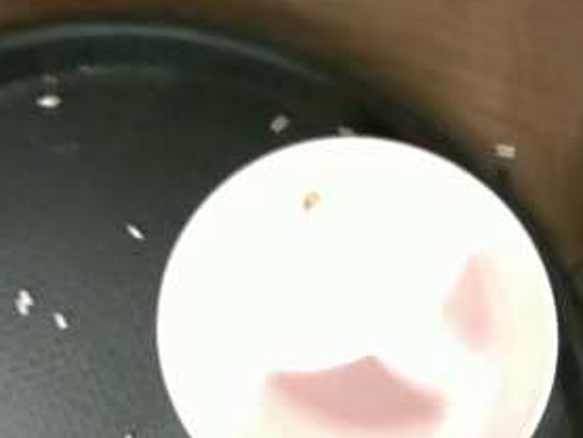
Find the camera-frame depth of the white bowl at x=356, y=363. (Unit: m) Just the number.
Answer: 0.224
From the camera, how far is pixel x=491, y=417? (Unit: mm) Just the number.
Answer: 216
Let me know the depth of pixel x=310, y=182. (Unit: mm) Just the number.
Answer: 223
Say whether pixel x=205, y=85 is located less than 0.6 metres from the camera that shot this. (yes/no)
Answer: Yes
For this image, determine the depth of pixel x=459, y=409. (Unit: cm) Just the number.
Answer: 22.6
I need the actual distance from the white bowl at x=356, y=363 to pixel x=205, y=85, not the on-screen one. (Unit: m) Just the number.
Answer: 0.113
